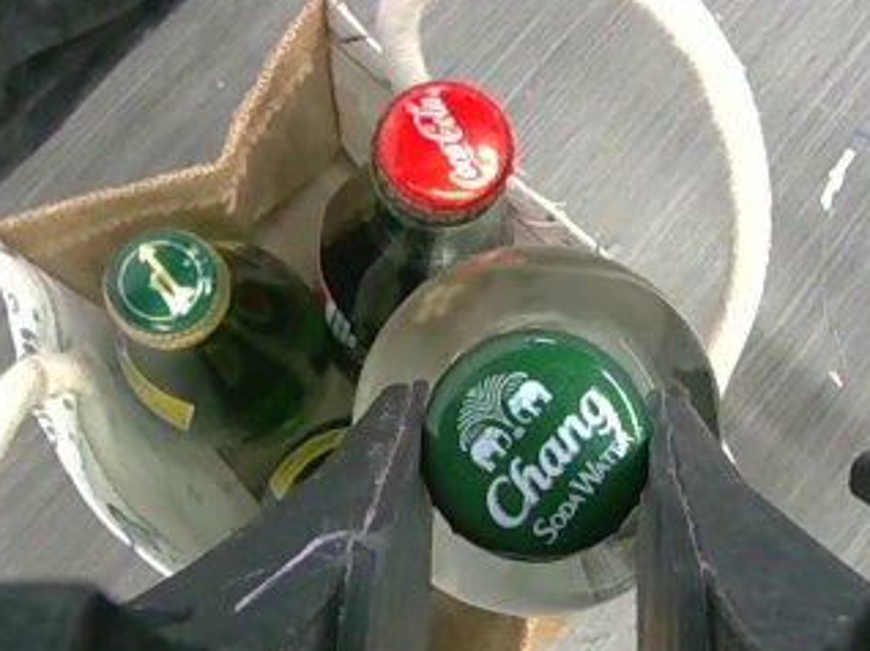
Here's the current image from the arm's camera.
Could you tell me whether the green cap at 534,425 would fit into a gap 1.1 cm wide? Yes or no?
no
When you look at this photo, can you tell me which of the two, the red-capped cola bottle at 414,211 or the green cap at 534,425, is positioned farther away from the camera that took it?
the red-capped cola bottle
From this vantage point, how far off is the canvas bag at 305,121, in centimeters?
36.6 cm
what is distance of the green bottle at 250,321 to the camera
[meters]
0.306 m
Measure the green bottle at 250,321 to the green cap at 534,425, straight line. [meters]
0.206 m
